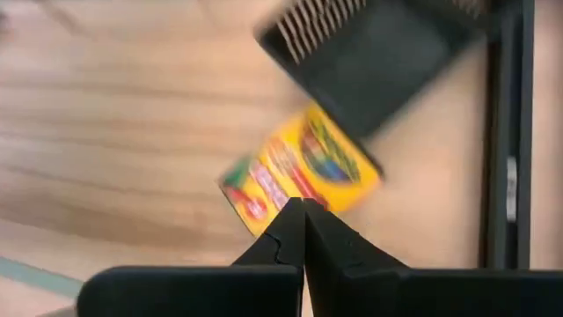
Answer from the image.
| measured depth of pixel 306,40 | 9.3 inches |
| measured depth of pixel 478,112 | 8.1 inches |
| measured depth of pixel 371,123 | 8.7 inches |
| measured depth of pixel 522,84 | 7.6 inches |
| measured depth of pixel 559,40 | 7.9 inches |
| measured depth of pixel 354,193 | 7.8 inches |
